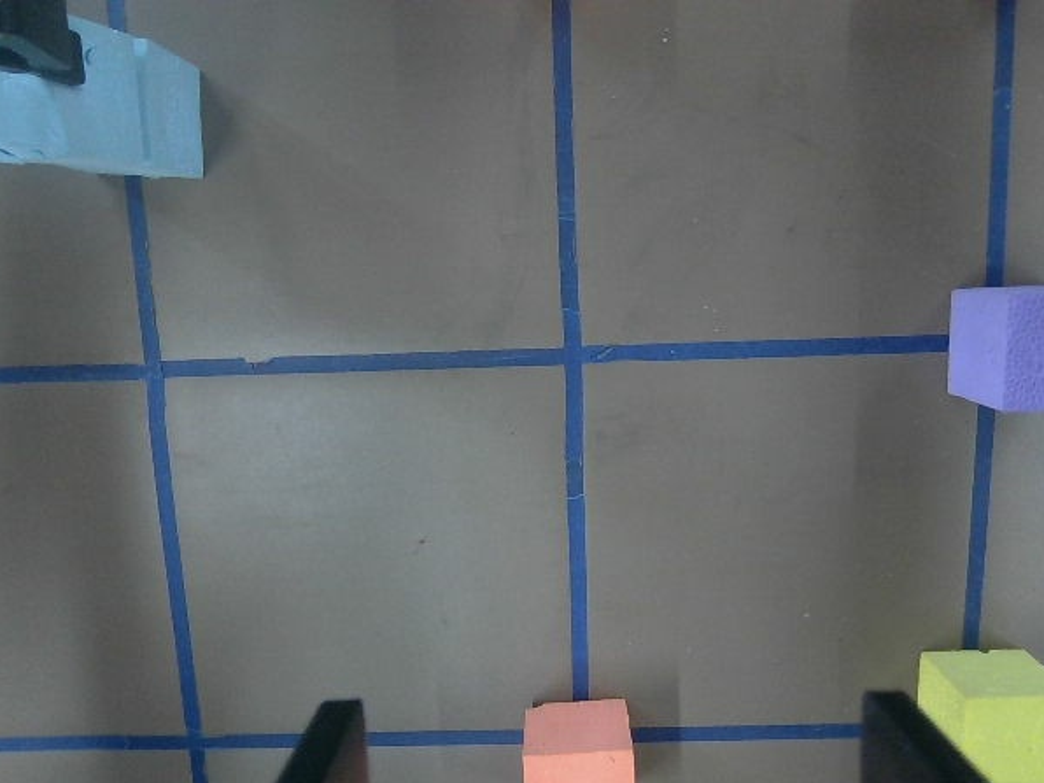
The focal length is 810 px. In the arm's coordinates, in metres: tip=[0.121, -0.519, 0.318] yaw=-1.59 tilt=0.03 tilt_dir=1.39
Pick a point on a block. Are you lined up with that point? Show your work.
Block: at (577, 754)
Going straight down, the gripper lands at: (584, 460)
Error right in the image: about -0.007 m
Error up in the image: about -0.154 m
Image right, in the arm's axes = (cos(yaw), sin(yaw)) = (cos(-1.59), sin(-1.59)) = (-0.019, -1.000)
Image up, in the arm's axes = (-sin(yaw), cos(yaw)) = (1.000, -0.019)
Move = error right * image right + error up * image up = -0.007 * (-0.019, -1.000) + (-0.154) * (1.000, -0.019) = (-0.154, 0.010) m
New position = tip + move = (0.121, -0.519) + (-0.154, 0.010) = (-0.033, -0.509) m
Distance to move = sqrt((-0.154)^2 + 0.010^2) = 0.154 m
Lined up (within 0.02 m)? 0.154 >= 0.02, so no
